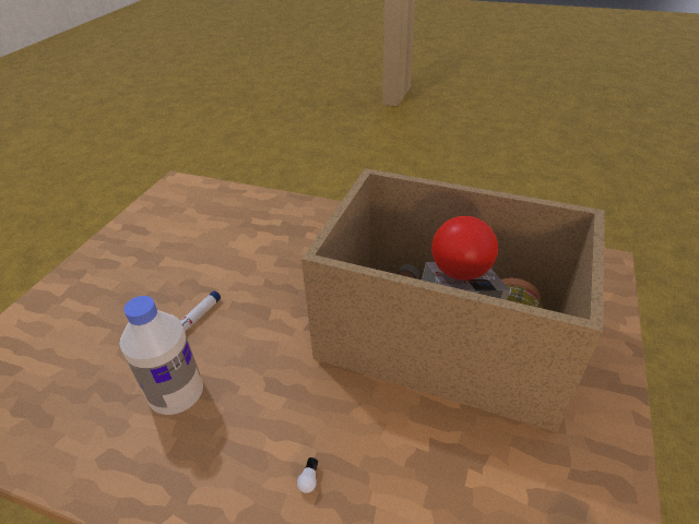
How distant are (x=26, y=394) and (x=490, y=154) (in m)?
2.065

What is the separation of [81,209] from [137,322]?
1.773 m

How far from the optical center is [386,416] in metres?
0.582

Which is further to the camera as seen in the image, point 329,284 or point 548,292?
point 548,292

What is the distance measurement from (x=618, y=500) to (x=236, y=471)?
393 mm

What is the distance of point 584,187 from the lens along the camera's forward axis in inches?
80.84

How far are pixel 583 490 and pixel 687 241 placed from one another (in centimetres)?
161.1

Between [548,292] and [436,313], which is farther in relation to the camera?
[548,292]

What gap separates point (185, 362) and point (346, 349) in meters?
0.187

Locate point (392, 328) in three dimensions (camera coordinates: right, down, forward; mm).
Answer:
(48, 73, 553)

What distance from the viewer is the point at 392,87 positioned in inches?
103.58

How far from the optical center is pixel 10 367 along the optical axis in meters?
0.651

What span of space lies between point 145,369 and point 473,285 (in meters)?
0.377

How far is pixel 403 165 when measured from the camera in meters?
2.226

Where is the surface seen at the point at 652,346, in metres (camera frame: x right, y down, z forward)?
(0.862, 0.241, 1.424)

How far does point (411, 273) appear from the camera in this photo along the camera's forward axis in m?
0.710

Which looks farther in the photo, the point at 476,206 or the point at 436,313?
the point at 476,206

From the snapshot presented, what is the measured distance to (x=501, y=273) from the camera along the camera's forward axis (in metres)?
0.689

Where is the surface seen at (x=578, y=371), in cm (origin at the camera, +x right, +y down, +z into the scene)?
(22.4, 10.8, 49.1)

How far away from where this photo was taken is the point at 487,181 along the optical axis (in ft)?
6.906

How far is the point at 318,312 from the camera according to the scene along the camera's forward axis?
23.02 inches
